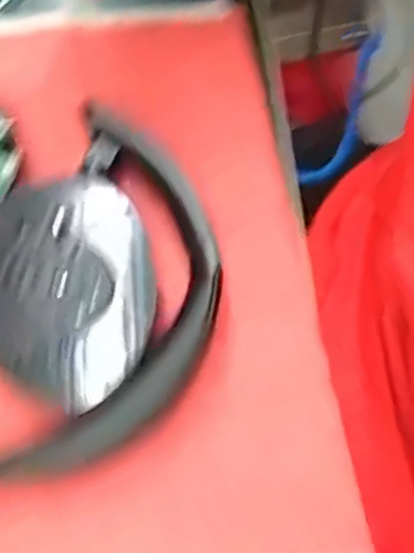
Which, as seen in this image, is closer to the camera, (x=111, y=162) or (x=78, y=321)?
(x=78, y=321)

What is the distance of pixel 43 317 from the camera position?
0.915 feet

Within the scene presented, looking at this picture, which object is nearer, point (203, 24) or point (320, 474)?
point (320, 474)

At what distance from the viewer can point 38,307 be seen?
28.0 centimetres

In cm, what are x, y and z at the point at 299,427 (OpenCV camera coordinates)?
(3.6, 5.8, 29.2)

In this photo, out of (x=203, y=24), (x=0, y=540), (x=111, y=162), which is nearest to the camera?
(x=0, y=540)

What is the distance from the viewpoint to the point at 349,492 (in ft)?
0.93

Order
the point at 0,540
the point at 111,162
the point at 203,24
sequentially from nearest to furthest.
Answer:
the point at 0,540 < the point at 111,162 < the point at 203,24

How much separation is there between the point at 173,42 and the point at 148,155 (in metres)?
0.08

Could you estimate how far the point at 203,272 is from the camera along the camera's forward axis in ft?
0.96

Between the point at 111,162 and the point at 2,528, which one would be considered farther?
the point at 111,162

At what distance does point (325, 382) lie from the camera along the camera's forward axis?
0.978 ft

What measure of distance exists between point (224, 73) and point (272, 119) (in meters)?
0.03

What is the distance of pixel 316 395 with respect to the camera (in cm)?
29.6

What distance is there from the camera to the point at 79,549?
0.27 meters

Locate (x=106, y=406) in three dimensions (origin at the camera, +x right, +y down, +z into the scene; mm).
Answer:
(-37, 48, 273)

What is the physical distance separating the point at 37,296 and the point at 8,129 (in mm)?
83

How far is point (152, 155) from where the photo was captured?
317 millimetres

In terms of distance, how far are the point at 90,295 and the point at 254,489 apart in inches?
3.78

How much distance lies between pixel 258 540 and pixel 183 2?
0.848 ft

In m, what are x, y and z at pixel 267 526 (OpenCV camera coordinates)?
(0.022, 0.092, 0.279)

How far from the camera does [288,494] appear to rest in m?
0.28

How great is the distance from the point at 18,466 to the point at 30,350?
0.135 ft
